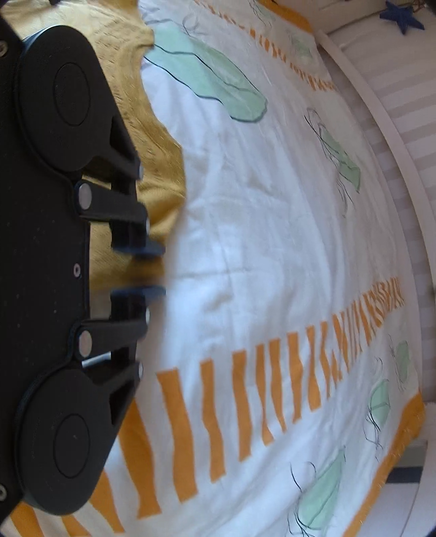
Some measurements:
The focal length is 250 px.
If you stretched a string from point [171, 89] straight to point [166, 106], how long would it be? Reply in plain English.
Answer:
That's roughly 3.5 centimeters.
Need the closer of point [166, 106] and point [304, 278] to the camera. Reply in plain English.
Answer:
point [166, 106]
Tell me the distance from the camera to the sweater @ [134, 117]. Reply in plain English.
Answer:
It's 16.0 centimeters away.
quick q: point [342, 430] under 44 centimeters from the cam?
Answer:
Yes
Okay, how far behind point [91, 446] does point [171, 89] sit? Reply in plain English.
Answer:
Roughly 15.4 centimeters farther from the camera.
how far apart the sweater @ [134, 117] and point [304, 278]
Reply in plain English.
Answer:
Looks like 22.8 centimeters.
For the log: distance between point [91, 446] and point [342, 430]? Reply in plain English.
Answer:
The distance is about 35.0 centimeters.
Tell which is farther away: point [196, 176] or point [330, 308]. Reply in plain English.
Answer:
Point [330, 308], by depth.
